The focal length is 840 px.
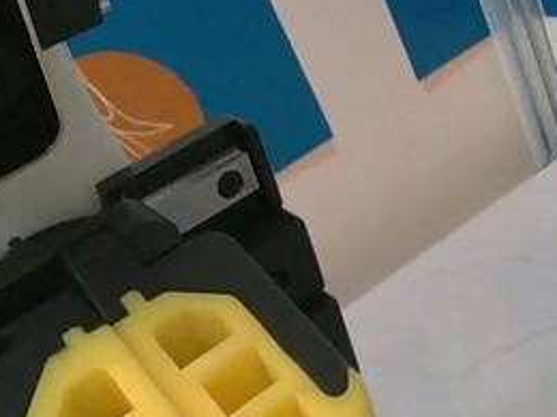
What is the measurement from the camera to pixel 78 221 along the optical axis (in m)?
0.167

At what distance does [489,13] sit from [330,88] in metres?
0.195

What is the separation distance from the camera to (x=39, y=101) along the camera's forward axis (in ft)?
0.428

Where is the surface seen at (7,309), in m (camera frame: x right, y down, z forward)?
(-0.047, 0.018, 0.145)

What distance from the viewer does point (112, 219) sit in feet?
0.503

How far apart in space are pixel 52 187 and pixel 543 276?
2.073 feet

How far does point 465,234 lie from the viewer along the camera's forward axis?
83.7 cm

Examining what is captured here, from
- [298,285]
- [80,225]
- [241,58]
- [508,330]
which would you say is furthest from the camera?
[241,58]

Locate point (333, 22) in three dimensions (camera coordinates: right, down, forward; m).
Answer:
(0.052, -0.177, 0.819)

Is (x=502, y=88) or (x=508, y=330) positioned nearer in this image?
(x=508, y=330)

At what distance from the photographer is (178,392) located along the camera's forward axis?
4.90 inches

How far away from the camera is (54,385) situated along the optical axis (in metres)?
0.127

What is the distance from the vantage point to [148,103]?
0.762 metres

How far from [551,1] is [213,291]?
0.801m

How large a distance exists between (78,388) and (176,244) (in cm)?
3.0

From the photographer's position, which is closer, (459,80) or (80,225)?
(80,225)

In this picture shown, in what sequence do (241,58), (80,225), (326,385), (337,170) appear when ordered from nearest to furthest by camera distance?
(326,385)
(80,225)
(241,58)
(337,170)

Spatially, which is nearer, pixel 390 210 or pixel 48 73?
pixel 48 73

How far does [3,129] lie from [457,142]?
2.681 ft

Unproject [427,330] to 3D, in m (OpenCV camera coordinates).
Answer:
(0.130, 0.107, 0.729)

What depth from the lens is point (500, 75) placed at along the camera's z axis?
91.4 centimetres

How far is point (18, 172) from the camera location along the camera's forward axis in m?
0.136
